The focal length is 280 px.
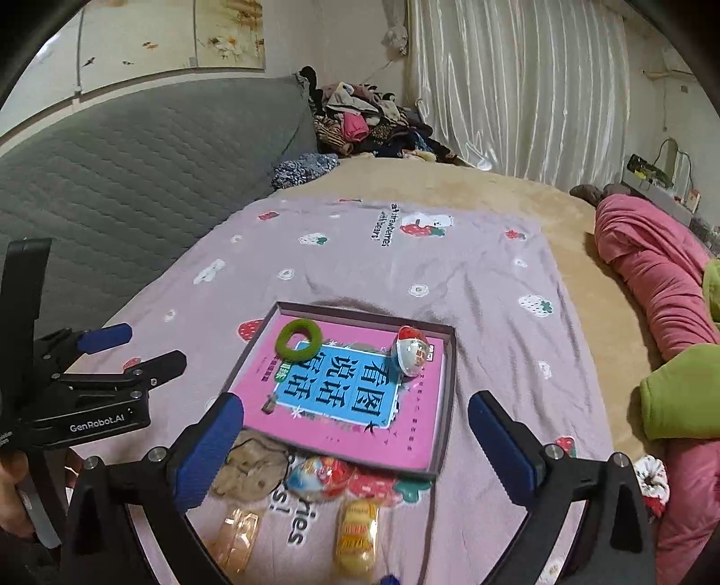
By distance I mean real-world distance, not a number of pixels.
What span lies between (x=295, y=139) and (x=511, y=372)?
145.2 centimetres

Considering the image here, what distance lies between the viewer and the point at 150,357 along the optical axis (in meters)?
0.405

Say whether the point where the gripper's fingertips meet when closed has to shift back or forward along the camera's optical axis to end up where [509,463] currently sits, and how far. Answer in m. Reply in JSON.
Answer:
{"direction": "back", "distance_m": 0.057}

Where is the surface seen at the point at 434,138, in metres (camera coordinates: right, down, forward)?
(0.643, -1.463, 1.900)

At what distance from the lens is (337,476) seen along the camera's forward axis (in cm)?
24.9

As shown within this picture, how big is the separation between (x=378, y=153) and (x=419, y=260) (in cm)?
128.4

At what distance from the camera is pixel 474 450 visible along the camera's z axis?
0.288 meters

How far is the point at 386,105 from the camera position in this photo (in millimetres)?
1535

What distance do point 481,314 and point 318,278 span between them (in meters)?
0.314

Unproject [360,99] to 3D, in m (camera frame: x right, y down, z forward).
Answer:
(0.018, -1.463, 1.460)

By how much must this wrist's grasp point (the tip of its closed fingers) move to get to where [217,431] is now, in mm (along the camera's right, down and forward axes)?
(-53, 7, -43)

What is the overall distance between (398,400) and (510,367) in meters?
0.181

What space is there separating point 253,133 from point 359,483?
1270mm

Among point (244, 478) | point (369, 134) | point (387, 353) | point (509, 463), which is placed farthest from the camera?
point (369, 134)

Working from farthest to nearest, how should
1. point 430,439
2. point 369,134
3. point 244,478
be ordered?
point 369,134 > point 430,439 > point 244,478

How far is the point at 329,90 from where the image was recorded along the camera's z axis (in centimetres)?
148.2

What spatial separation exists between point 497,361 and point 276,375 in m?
0.337

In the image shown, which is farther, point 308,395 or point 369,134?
point 369,134

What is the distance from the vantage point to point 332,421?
33.7 cm

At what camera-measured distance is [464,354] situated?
0.394 m

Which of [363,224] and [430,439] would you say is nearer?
[430,439]

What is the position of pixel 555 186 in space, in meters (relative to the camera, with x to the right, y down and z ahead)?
(1.823, -1.184, 1.865)

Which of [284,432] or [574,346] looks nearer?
[284,432]

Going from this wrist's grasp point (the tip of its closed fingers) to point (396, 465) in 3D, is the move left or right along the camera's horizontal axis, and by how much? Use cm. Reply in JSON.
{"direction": "right", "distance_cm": 4.5}

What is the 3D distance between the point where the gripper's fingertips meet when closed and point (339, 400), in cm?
24.5

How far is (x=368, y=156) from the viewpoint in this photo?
1.445 m

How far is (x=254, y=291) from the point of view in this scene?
0.533 metres
